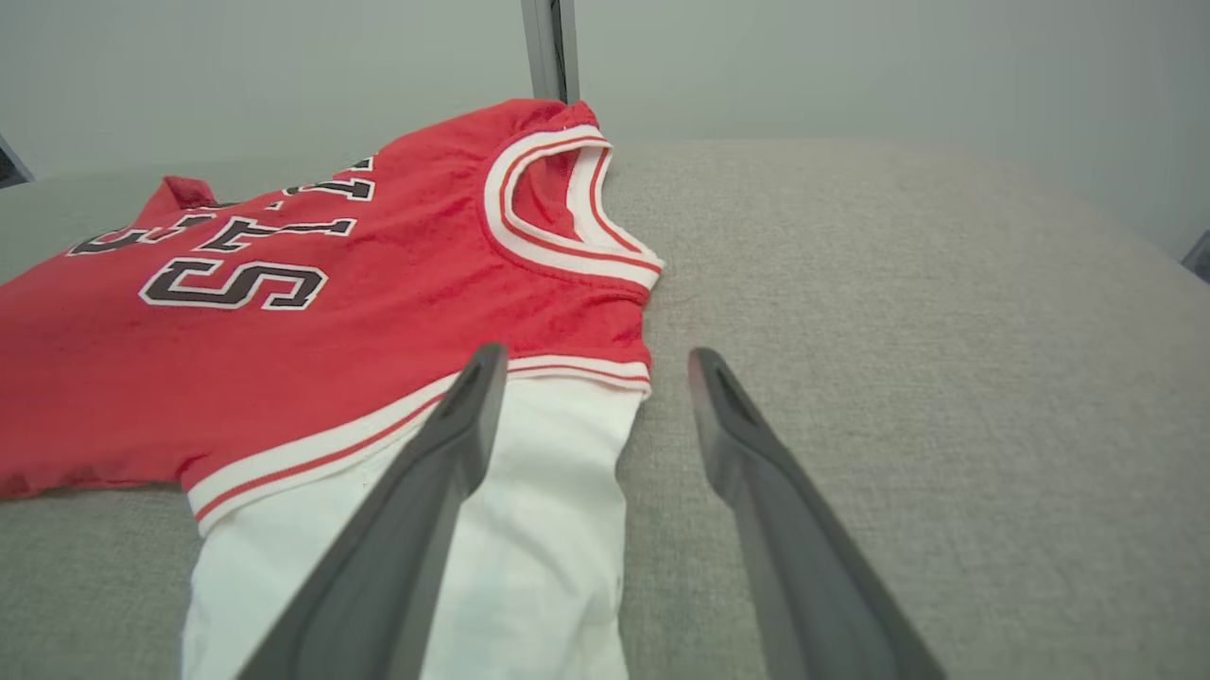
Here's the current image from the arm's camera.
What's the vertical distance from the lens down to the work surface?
13.3cm
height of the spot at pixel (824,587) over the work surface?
6.7cm
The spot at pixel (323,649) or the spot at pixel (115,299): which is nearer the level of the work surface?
the spot at pixel (115,299)
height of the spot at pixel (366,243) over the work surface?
2.5cm
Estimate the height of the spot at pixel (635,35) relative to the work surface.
2.7cm
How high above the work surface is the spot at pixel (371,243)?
2.5cm
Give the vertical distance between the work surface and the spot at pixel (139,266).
3.6cm
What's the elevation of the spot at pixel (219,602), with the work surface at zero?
0.0cm
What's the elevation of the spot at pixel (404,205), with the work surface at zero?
3.1cm
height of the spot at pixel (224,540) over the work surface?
0.0cm
